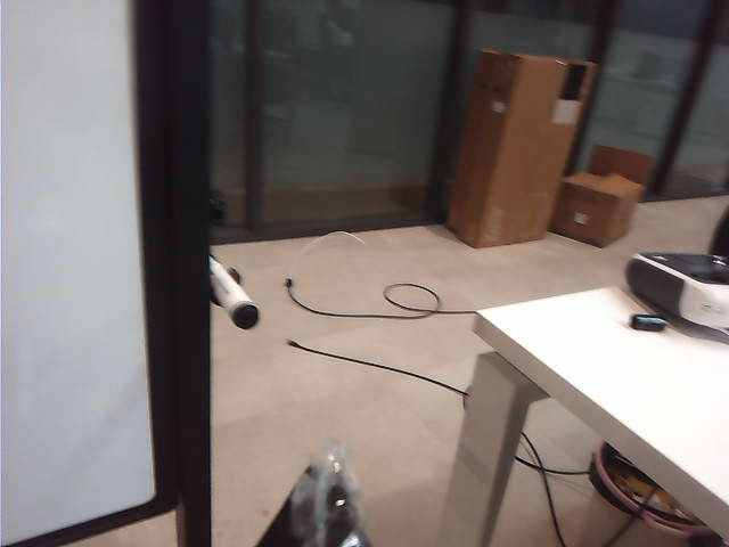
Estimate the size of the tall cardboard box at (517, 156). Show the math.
Actual size ≈ 95.2 cm
Opposite edges: (499, 244), (538, 57)
Size in pixels = √((538 - 499)² + (244 - 57)²) = 191 px
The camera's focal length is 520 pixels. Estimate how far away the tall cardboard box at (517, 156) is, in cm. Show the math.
Distance = focal length · actual size / size in pixels = 520 · 95.2 / 191 = 259.2 cm
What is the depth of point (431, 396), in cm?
157.9
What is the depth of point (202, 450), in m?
0.362
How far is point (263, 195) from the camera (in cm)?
247.7
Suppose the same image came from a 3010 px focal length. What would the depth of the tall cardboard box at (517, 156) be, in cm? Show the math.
Distance = focal length · actual size / size in pixels = 3010 · 95.2 / 191 = 1500.3 cm
